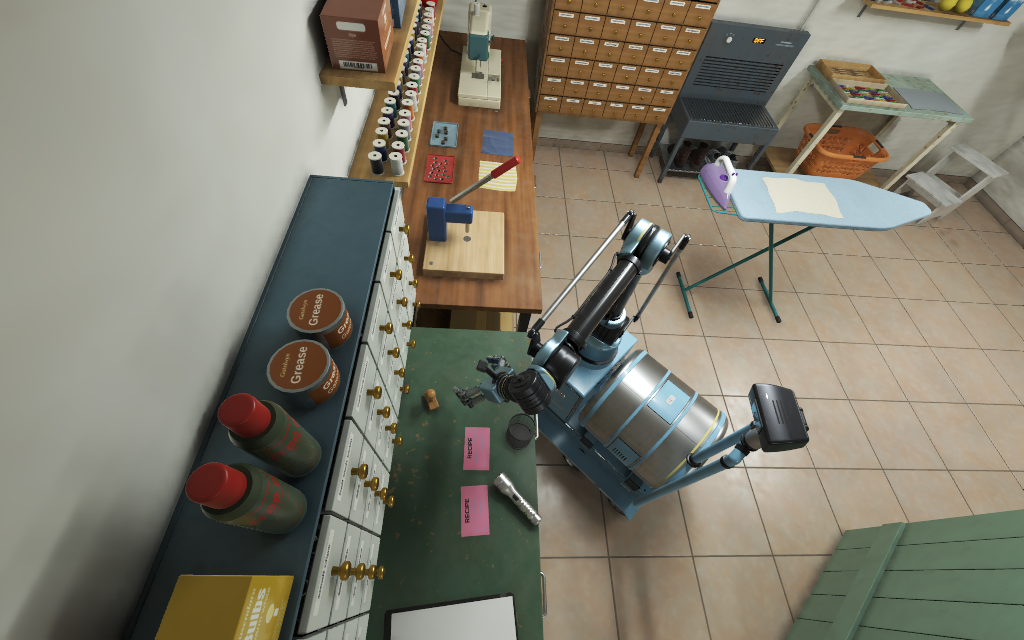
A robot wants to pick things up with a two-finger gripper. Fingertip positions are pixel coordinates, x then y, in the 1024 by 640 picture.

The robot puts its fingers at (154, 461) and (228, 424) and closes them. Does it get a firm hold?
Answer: No

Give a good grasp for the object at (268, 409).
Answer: [[217, 437], [283, 402]]

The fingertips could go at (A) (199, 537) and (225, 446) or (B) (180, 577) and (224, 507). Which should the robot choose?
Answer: A

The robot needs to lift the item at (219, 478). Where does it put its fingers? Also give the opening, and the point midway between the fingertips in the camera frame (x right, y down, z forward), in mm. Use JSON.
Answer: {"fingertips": [[206, 521], [247, 460]], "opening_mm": 55, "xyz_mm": [-261, 155, 367]}

